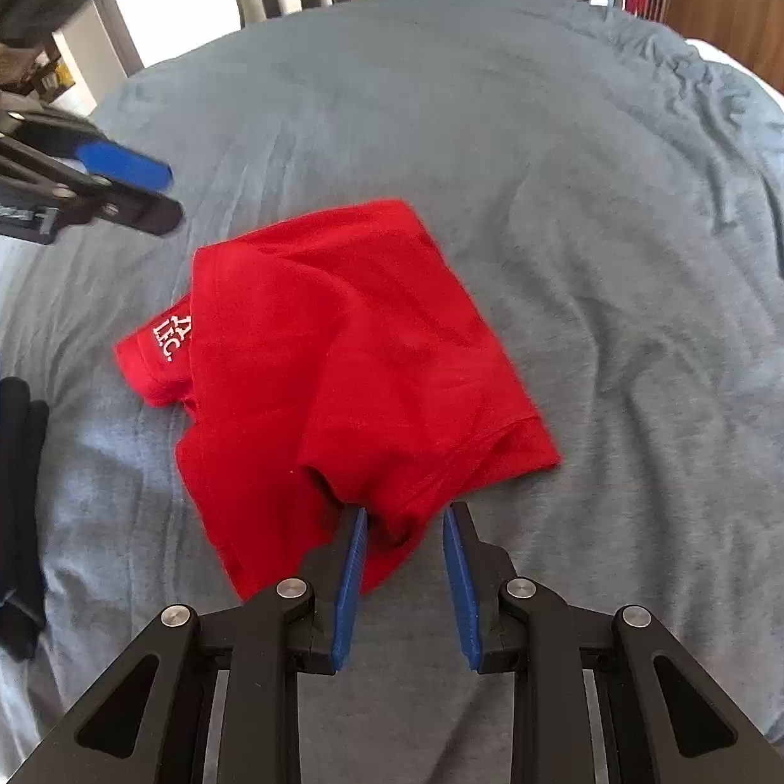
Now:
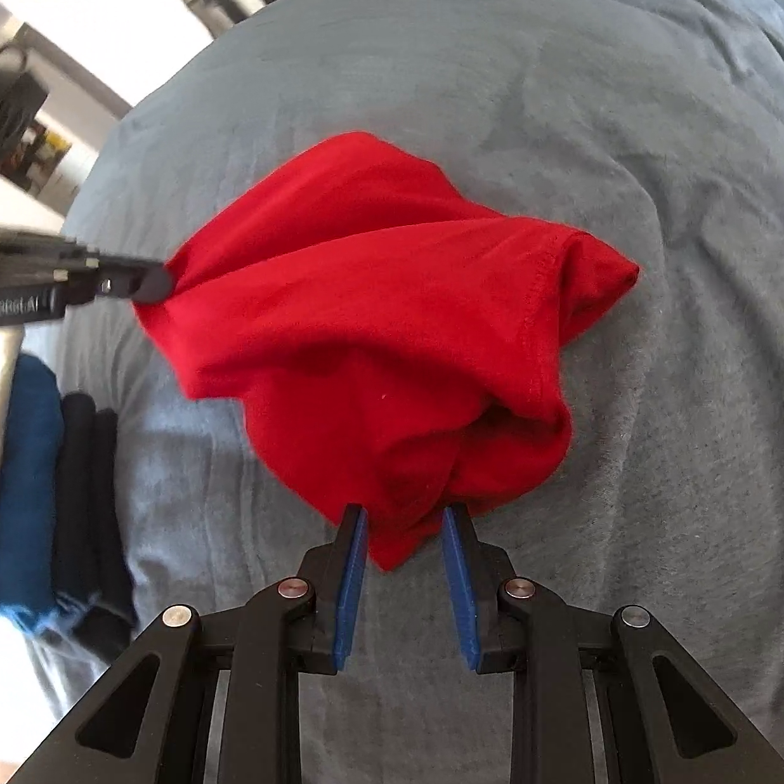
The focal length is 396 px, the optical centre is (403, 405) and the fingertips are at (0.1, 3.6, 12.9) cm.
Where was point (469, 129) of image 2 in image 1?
[450, 229]
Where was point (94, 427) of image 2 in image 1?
[26, 418]
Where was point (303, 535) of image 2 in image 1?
[222, 590]
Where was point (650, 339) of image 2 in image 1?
[556, 489]
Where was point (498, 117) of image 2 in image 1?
[480, 225]
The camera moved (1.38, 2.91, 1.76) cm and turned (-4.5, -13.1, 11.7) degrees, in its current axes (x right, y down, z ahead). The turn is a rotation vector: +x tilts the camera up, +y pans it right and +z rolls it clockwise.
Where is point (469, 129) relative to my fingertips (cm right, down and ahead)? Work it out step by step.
Same point in image 1: (450, 229)
Lens distortion: too large to triangulate
Depth ≈ 17.6 cm
Right of the camera ≈ 3.6 cm
Down from the camera ≈ -15.2 cm
Offset = (right, down, depth) − fingertips = (3.6, -15.2, 17.6) − (0.1, 3.6, 12.9) = (3.5, -18.8, 4.7) cm
Between the fingers? no
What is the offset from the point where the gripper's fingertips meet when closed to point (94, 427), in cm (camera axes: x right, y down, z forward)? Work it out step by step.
Same point in image 1: (26, 418)
Lens distortion: too large to triangulate
Depth ≈ 22.7 cm
Right of the camera ≈ -23.1 cm
Down from the camera ≈ 1.6 cm
Offset = (right, down, depth) − fingertips = (-23.1, 1.6, 22.7) − (0.1, 3.6, 12.9) = (-23.2, -2.0, 9.8) cm
Between the fingers? no
